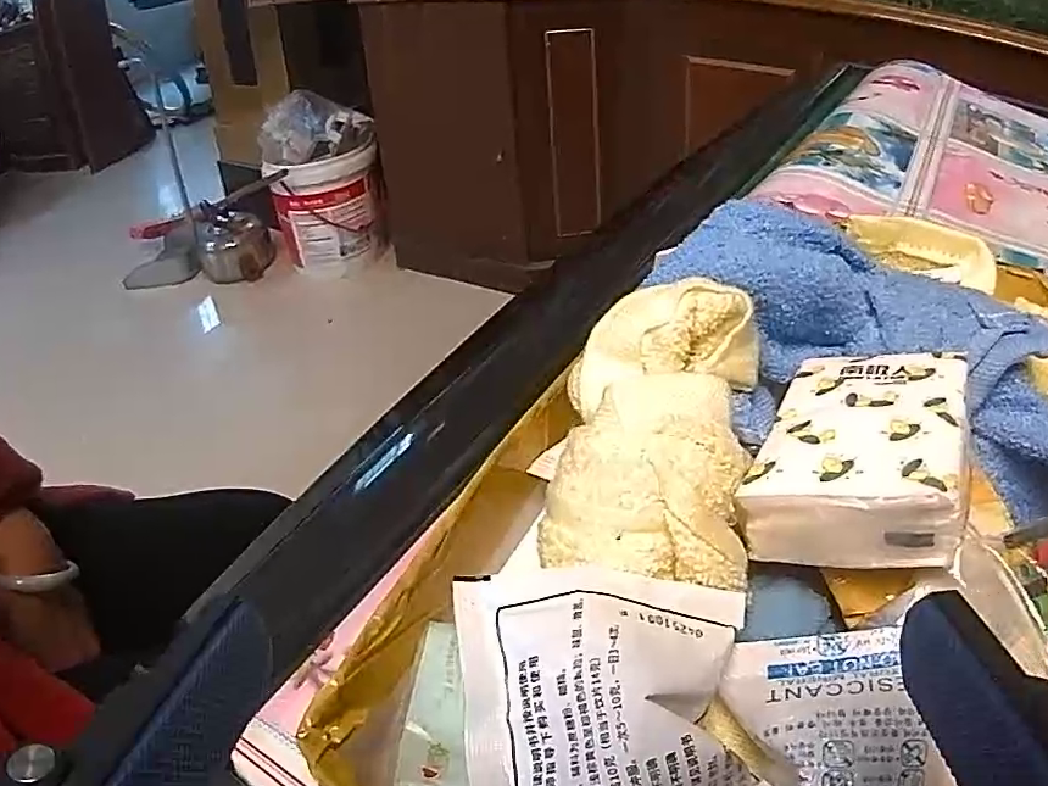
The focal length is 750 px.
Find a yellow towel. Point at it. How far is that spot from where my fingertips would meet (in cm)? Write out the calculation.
Where the fingertips would meet: pixel (582, 576), depth ≈ 13.1 cm
Yellow towel: pixel (644, 485), depth ≈ 16.3 cm
Ahead = object depth − fingertip depth = 16.3 − 13.1 = 3.2 cm
Right of the fingertips ≈ 1.3 cm
Down from the fingertips ≈ -1.2 cm
Distance = √(ahead² + right² + down²) = √(3.2² + 1.3² + (-1.2)²) = 3.7 cm
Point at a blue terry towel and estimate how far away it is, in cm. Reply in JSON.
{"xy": [819, 299], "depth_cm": 21.9}
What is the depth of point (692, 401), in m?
0.174
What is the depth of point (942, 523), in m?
0.146
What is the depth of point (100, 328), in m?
1.777
